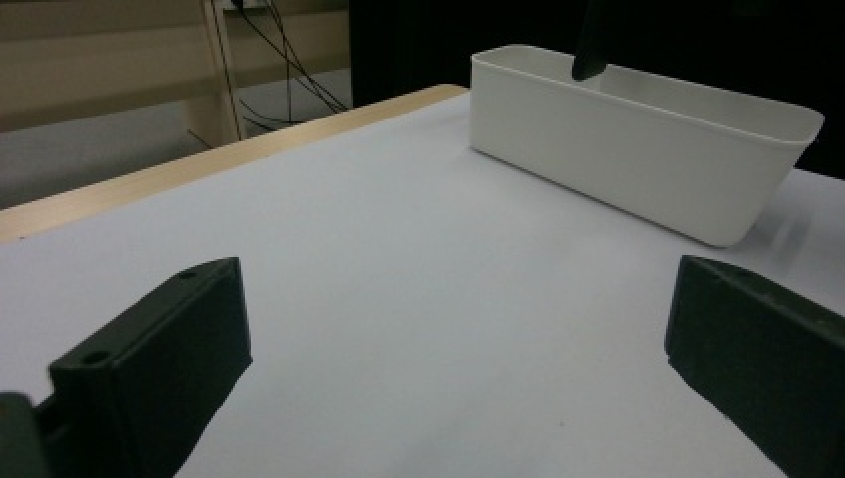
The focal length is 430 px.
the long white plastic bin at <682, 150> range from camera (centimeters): 31.7
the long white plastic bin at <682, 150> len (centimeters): 25.5
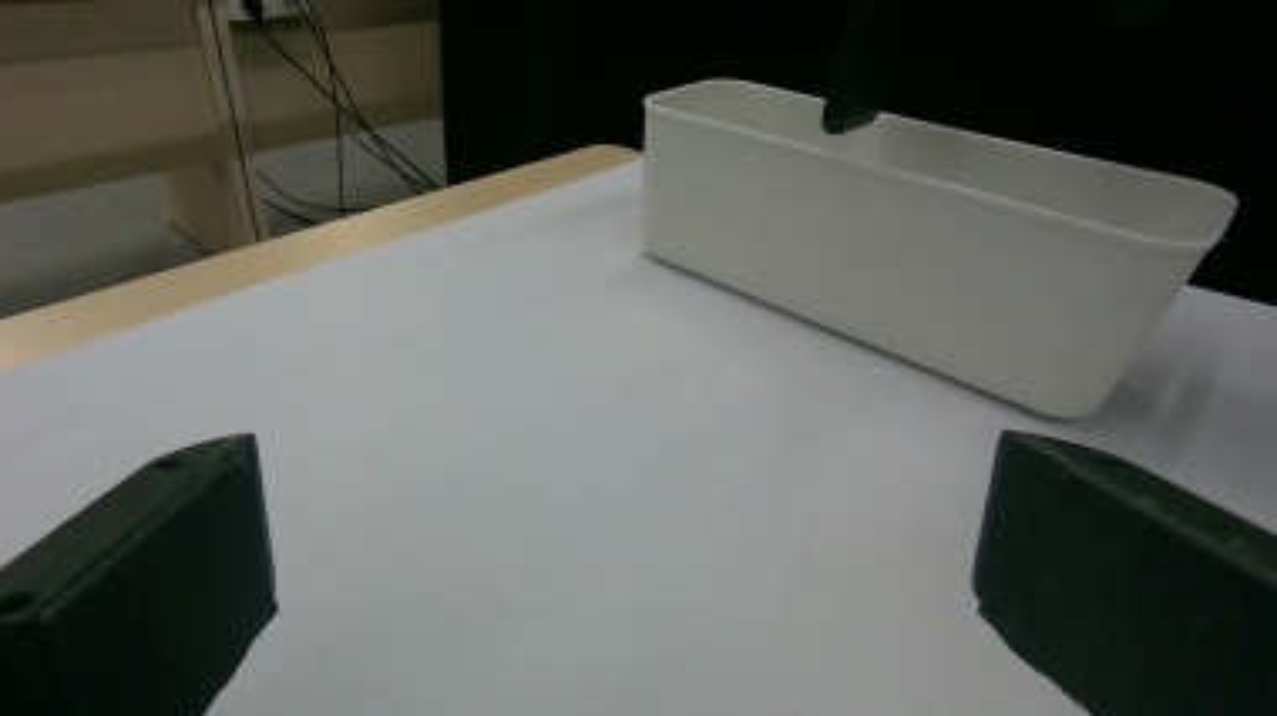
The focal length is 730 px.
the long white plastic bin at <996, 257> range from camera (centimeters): 31.9
